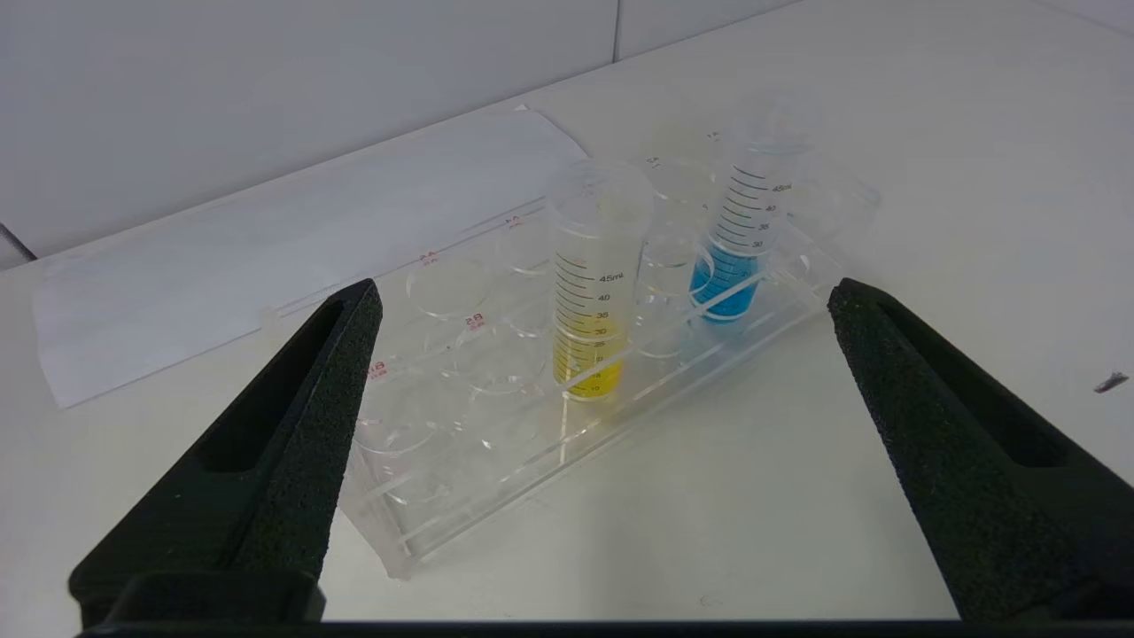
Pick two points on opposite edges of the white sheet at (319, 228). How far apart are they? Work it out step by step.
Physical size ≈ 30.9 cm
Endpoints: (36, 342), (563, 131)
Apparent size = sqrt((563 - 36)^2 + (342 - 131)^2) = 568 px
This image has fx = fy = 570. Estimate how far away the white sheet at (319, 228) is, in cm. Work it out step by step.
Distance = focal length * physical size / apparent size = 570 * 30.9 / 568 = 31.0 cm
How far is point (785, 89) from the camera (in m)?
0.435
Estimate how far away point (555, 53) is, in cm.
41.7
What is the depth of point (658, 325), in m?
0.285
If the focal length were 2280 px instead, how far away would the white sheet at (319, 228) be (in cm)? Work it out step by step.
Distance = focal length * physical size / apparent size = 2280 * 30.9 / 568 = 124.0 cm
